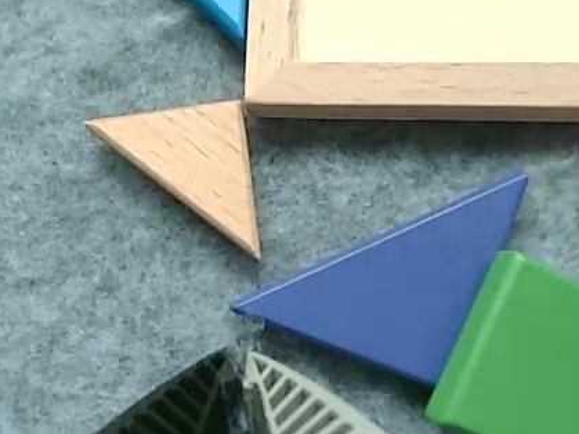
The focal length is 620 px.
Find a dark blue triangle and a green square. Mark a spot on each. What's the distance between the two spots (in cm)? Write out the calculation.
Dark blue triangle: pixel (390, 300), depth ≈ 12.6 cm
Green square: pixel (540, 382), depth ≈ 11.8 cm
Offset across the image ≈ 3.1 cm
Depth offset = 12.6 - 11.8 = 0.8 cm
Straight-line distance = sqrt(offset across the image^2 + depth offset^2) = sqrt(3.1^2 + 0.8^2) = 3.2 cm
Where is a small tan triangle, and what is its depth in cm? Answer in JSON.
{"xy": [190, 148], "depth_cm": 13.3}
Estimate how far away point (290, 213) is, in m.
0.138
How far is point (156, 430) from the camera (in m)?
0.104
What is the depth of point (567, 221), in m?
0.133
